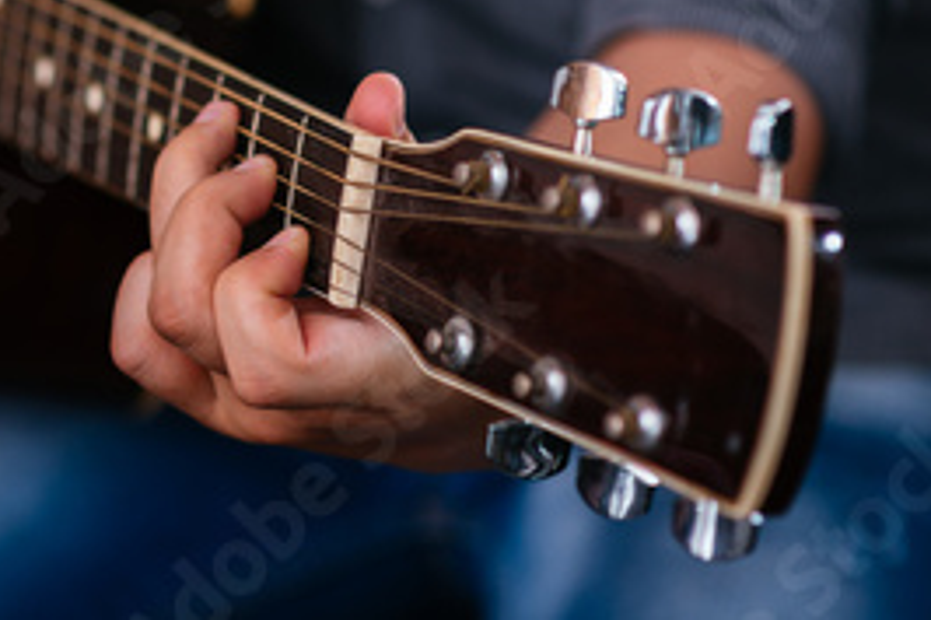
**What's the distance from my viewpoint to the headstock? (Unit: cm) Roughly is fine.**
84 cm.

